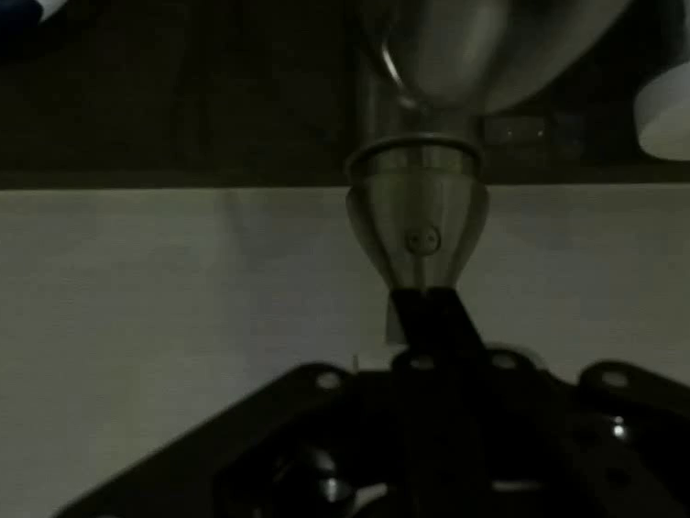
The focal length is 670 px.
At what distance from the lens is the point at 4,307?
1.094 ft

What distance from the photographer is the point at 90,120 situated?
34.5cm

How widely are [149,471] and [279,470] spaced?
26 mm

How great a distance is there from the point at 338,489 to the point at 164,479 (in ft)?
0.133

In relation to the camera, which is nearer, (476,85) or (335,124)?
(476,85)

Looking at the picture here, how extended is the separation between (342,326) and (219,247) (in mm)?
75

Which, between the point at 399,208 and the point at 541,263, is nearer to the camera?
the point at 399,208

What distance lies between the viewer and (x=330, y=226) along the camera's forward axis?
0.344 meters

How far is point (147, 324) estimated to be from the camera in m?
0.333

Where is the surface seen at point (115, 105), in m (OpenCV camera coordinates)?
(-0.120, -0.080, 0.345)

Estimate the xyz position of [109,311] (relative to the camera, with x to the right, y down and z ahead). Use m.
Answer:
(-0.120, 0.027, 0.334)

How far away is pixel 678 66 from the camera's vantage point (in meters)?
0.262

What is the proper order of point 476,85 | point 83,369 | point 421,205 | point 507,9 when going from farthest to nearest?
point 83,369 → point 421,205 → point 476,85 → point 507,9

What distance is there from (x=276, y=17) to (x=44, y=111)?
13.0 centimetres

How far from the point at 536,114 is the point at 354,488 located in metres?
0.266

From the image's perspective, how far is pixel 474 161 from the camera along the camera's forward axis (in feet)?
0.750

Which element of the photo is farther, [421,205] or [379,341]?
[379,341]

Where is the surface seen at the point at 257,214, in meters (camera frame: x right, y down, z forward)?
(-0.045, -0.023, 0.344)

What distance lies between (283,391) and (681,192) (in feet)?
0.977

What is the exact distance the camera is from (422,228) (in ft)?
0.691

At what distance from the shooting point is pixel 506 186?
348mm

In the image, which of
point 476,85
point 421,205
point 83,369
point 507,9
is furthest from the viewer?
point 83,369

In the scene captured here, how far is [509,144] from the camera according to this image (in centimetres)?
34.7
